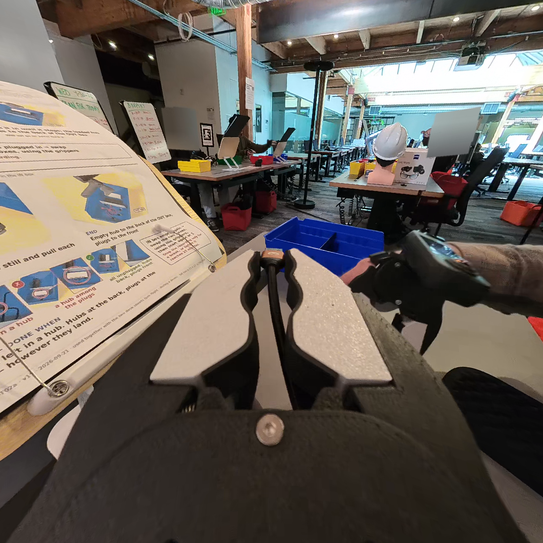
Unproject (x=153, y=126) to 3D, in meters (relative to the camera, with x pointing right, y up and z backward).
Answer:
(-0.737, 0.904, -1.418)

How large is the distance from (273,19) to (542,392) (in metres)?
5.204

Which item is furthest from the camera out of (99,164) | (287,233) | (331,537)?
(287,233)

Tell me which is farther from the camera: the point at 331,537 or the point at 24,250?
the point at 24,250

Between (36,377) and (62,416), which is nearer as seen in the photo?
(36,377)

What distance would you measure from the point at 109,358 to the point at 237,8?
5.154 meters

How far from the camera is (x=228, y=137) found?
2.432m

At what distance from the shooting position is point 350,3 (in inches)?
121.32

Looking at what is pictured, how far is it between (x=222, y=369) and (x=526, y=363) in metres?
0.588

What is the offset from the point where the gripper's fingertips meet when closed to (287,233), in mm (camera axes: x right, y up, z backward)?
(51, 114, -597)

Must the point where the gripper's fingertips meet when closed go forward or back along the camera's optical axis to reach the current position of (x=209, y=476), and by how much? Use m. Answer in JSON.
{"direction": "back", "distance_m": 0.100}

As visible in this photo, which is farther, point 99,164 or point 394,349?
point 99,164

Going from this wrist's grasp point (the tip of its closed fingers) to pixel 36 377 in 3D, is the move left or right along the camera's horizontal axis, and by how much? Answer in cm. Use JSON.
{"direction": "left", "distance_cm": 17.1}

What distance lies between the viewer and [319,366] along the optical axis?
0.215ft

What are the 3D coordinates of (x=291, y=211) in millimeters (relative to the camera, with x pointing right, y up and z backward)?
(324, 987, -3761)

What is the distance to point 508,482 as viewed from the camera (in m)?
0.261

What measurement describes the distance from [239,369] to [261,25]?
5.344m

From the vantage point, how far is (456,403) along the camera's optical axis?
1.054 feet

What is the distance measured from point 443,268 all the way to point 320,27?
4789 millimetres

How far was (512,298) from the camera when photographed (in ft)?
0.897

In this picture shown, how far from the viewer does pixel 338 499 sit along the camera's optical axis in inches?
1.57

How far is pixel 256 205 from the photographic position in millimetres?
3668

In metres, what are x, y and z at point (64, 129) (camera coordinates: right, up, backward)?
(-0.269, 0.184, -0.296)

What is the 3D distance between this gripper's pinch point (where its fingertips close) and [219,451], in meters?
0.108

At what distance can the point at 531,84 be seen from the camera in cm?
478.1

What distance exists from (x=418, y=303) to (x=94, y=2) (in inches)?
293.28

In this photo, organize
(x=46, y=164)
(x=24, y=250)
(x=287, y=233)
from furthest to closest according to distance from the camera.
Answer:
(x=287, y=233), (x=46, y=164), (x=24, y=250)
